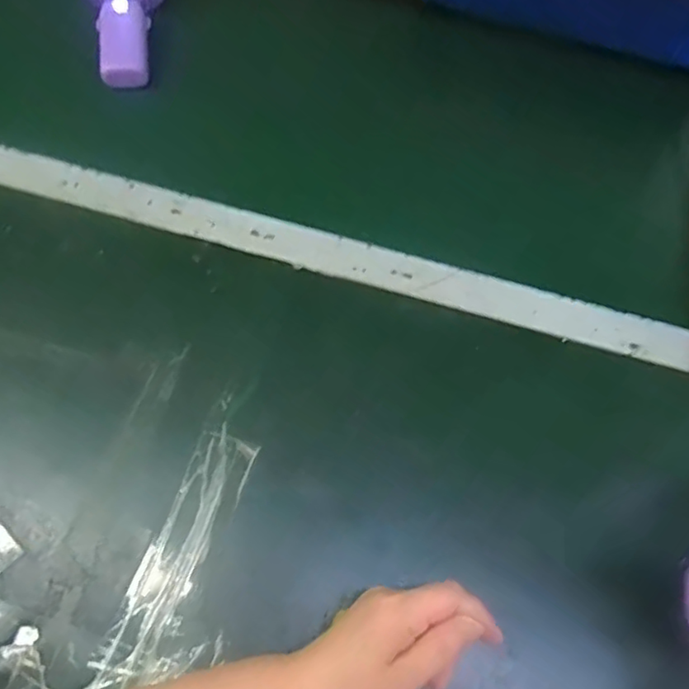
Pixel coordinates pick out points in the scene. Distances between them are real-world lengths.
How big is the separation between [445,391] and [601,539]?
0.162m

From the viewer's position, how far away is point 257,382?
1.518ft

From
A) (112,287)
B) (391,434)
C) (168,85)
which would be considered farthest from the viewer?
(168,85)

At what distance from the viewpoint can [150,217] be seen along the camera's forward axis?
1.790 ft

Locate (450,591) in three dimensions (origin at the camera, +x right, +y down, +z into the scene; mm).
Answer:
(63, 147, 329)

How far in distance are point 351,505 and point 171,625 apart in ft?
0.497

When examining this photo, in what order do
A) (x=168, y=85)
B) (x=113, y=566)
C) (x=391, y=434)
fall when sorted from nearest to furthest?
(x=113, y=566) → (x=391, y=434) → (x=168, y=85)

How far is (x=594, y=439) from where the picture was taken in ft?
1.472

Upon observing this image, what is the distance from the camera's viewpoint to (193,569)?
1.311 feet

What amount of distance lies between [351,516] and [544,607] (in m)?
0.152

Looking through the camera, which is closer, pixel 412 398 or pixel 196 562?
pixel 196 562

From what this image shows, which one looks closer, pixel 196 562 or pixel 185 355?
pixel 196 562

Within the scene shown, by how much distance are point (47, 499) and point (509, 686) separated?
357 mm

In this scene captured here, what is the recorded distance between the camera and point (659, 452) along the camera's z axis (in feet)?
1.432

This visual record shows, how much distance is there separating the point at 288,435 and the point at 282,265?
0.153m

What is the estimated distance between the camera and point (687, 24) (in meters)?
0.639

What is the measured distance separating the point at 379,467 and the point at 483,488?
0.270ft

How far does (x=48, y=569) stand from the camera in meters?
0.397

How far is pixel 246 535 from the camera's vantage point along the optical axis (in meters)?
0.415

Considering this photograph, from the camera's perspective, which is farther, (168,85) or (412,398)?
(168,85)

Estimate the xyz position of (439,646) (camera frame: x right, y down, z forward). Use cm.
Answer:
(5.4, 17.4, 31.4)

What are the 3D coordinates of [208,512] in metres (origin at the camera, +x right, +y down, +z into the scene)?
(-0.100, 0.126, 0.419)

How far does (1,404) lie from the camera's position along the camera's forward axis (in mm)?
465
